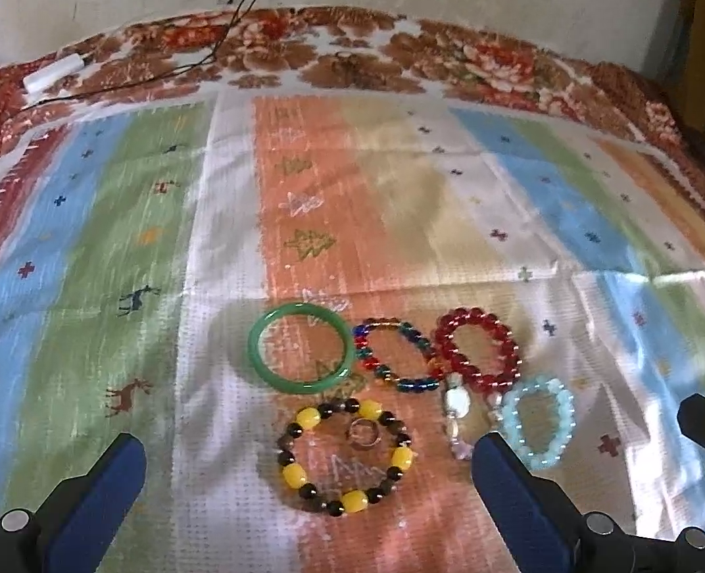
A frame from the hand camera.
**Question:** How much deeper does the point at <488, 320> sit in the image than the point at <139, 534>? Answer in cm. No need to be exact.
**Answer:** Something like 14 cm.

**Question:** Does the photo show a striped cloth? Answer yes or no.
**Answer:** Yes.

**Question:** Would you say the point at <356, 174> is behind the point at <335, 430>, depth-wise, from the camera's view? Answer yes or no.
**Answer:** Yes.

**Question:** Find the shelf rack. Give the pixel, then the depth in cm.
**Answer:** I can't tell, because I don't see any shelf rack.

